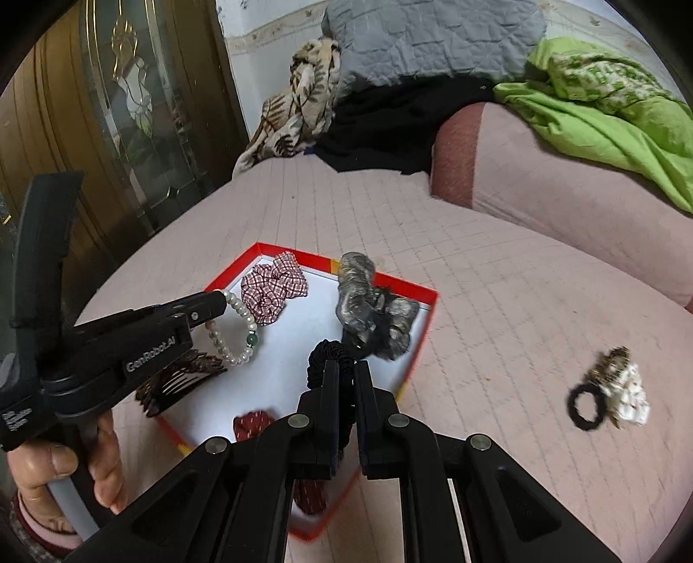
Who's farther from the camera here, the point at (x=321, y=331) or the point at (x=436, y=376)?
The point at (x=321, y=331)
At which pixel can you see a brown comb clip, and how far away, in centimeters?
(x=182, y=376), 21.0 centimeters
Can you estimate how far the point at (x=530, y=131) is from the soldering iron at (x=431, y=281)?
No soldering iron in view
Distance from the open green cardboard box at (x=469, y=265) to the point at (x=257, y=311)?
Can't see any open green cardboard box
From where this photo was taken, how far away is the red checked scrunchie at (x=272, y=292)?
29.3 centimeters
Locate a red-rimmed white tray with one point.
(x=427, y=298)
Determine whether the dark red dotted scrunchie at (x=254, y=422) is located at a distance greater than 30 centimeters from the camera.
No
